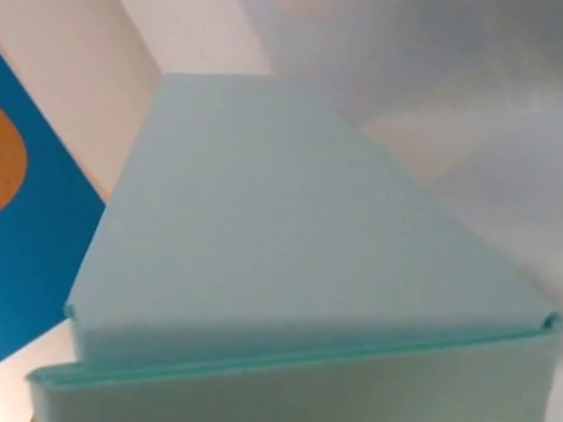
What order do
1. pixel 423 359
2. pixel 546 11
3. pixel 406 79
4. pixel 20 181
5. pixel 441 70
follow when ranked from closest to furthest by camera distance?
pixel 423 359 → pixel 546 11 → pixel 441 70 → pixel 406 79 → pixel 20 181

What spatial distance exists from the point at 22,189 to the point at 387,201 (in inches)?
25.88

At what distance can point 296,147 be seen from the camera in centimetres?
9.9

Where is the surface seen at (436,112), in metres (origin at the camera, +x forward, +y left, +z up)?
(0.198, -0.050, 0.032)

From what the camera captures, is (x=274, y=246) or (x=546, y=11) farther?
(x=546, y=11)

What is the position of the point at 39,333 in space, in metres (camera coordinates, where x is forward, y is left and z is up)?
(0.695, 0.279, -0.141)

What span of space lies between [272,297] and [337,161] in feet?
0.15

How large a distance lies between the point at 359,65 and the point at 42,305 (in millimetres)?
579

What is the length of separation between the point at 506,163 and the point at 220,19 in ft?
0.74

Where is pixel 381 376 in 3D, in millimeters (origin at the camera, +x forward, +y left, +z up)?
(48, -8, -13)

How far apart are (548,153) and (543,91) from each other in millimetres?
19

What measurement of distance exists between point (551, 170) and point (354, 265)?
122 millimetres

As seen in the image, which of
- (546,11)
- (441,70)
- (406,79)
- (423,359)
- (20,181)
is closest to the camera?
(423,359)

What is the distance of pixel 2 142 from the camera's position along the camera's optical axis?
64.8 cm

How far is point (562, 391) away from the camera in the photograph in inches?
9.06

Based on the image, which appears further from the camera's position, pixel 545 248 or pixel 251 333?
pixel 545 248

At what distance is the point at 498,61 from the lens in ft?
0.51

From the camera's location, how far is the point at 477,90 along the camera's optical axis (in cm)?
17.1

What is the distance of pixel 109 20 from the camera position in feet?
2.15

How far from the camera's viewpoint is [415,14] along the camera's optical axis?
17.9cm

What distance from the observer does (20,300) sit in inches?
26.97

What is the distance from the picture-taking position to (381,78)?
220 millimetres

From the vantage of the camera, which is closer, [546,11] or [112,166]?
[546,11]
